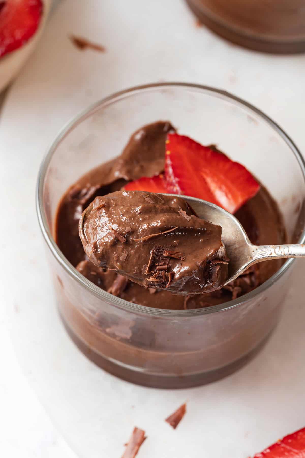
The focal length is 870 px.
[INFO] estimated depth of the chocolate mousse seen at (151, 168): 30.3 cm
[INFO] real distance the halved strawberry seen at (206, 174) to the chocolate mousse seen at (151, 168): 2.1 cm
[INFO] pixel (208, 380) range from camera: 29.6 cm
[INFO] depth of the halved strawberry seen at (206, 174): 29.4 cm
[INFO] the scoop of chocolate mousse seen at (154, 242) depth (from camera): 24.5 cm
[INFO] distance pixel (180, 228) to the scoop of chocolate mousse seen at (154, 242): 0.8 cm
